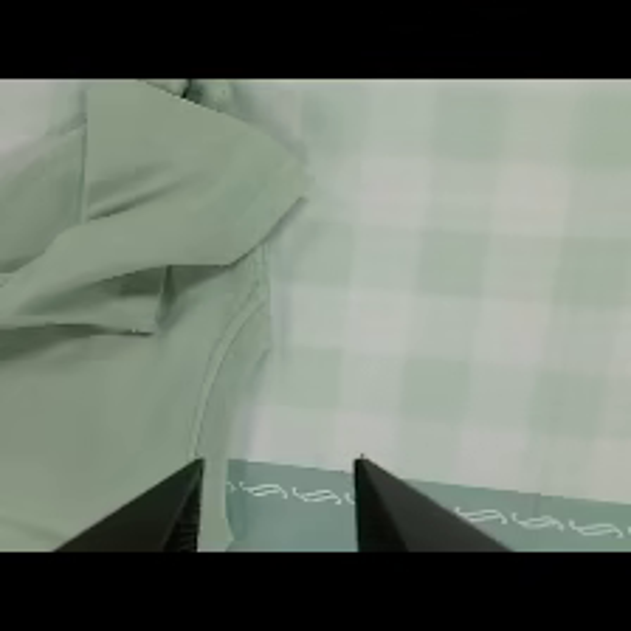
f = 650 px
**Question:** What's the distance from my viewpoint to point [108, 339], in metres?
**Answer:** 0.424 metres

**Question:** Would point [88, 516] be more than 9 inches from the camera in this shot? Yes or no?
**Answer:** Yes

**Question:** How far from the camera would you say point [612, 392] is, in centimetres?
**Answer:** 40.3 centimetres

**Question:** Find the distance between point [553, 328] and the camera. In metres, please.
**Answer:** 0.398 metres

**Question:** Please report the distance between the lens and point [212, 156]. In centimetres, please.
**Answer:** 39.8 centimetres

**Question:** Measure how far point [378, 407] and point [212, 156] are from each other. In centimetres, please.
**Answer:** 18.9 centimetres

